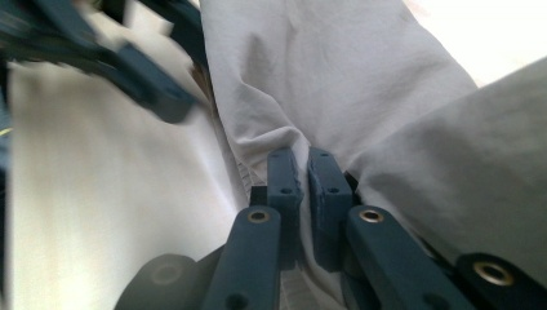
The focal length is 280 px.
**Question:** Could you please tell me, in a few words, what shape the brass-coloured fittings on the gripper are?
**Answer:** Round, like small rings

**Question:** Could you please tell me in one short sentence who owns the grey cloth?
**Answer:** I'm sorry, but I can't tell from the photo who owns the cloth.

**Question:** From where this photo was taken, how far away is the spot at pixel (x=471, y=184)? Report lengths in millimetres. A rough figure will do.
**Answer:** 79

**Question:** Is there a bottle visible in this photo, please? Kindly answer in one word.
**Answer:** No

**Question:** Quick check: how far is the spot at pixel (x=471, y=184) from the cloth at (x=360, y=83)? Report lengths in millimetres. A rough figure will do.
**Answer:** 73

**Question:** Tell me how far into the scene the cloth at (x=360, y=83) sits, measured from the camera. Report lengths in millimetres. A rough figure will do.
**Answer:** 136

